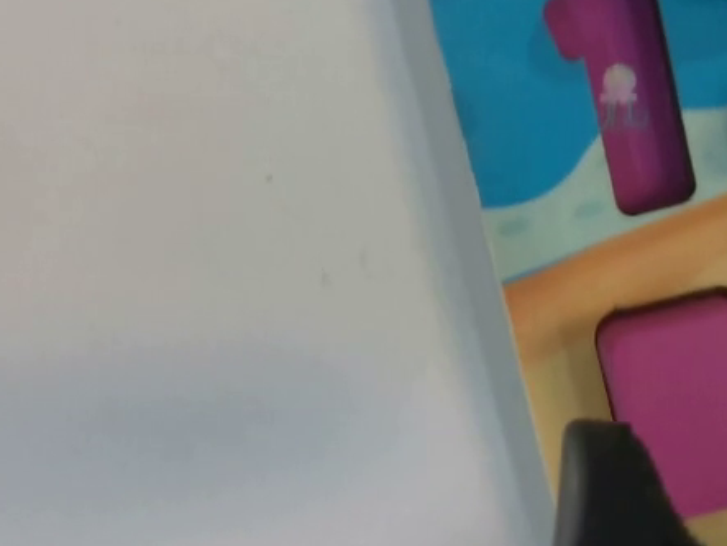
Would point (657, 509) be farther from the viewpoint than the board located at (532, 48)?
No.

Tell me if point (292, 130) is beyond 7cm from the camera.
Yes.

Which of the two, point (547, 10) or point (87, 536), is further from the camera? Use a full sentence.
Of point (547, 10) and point (87, 536), the more remote from the camera is point (87, 536).

i need the depth for point (644, 291)
Use a full sentence.
The image puts point (644, 291) at a depth of 15.5cm.

Estimate how far point (644, 291) lies from point (77, 179) in the physical scene. Use a full sentence.
Point (77, 179) and point (644, 291) sit about 9.2cm from each other.

how far is point (87, 536) from the board located at (532, 48) in real life
Use a full sentence.
The board located at (532, 48) and point (87, 536) are 11.0cm apart.

Is point (77, 179) more than 34cm from where the picture was taken?
No.

